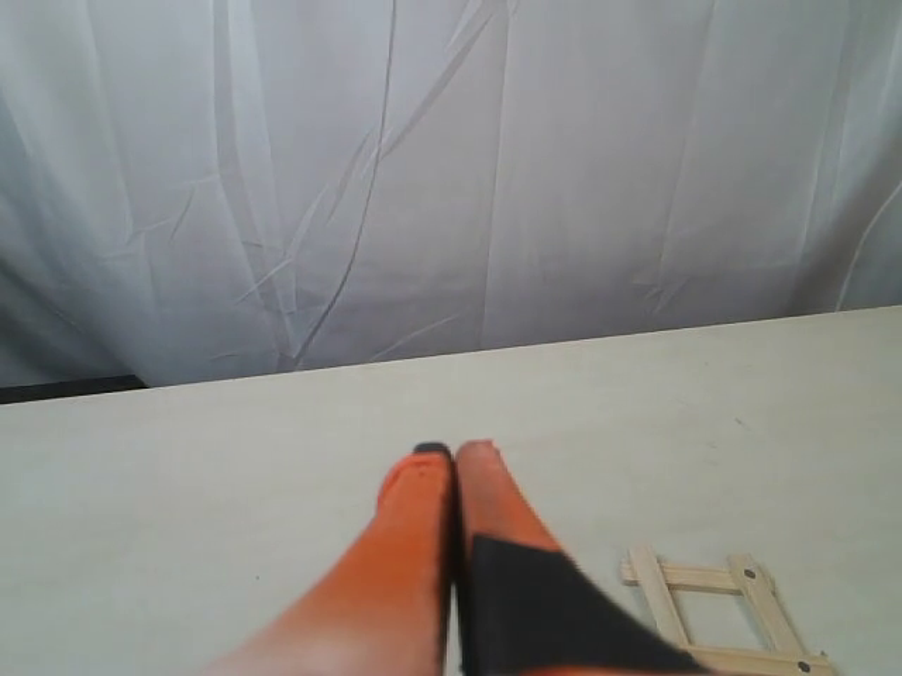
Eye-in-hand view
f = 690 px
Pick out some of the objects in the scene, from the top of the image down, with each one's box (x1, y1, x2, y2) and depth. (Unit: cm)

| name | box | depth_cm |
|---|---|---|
| white fabric curtain | [0, 0, 902, 384] | 74.7 |
| wooden frame | [620, 546, 836, 676] | 46.3 |

